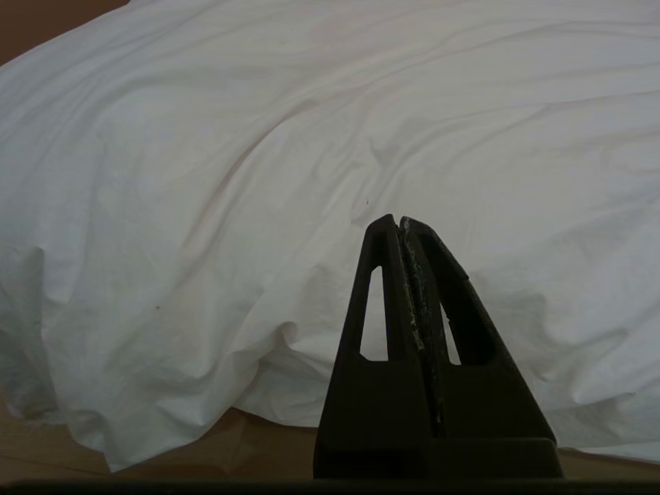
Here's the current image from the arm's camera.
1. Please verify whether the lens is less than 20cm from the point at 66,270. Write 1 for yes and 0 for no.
0
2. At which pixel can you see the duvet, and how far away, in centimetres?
415,124, 37.1cm
